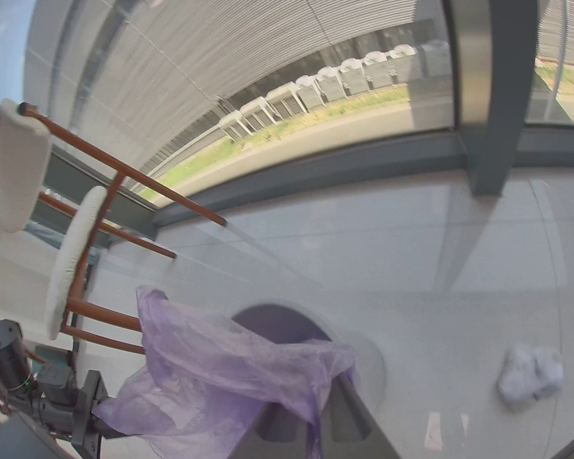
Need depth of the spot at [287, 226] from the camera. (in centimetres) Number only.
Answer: 60.1
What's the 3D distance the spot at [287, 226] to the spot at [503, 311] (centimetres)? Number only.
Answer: 53.7
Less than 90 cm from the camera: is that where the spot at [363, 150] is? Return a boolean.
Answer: True
